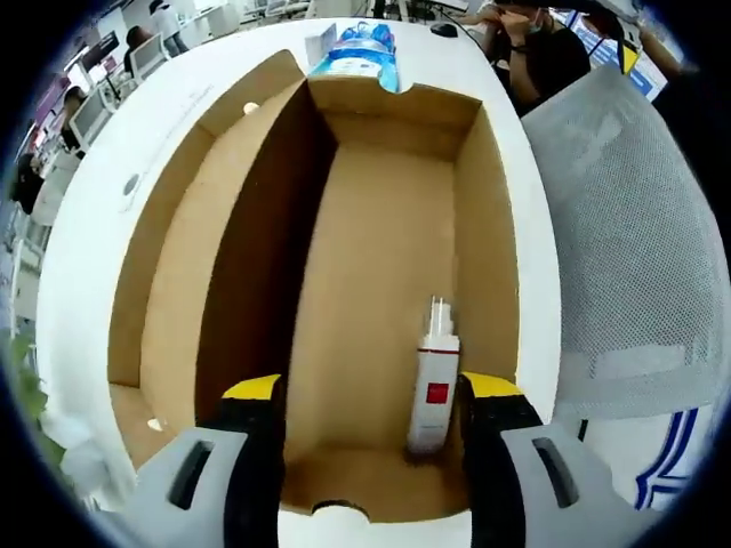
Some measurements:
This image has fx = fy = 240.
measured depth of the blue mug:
No blue mug visible
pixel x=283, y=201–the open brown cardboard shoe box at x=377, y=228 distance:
82 mm
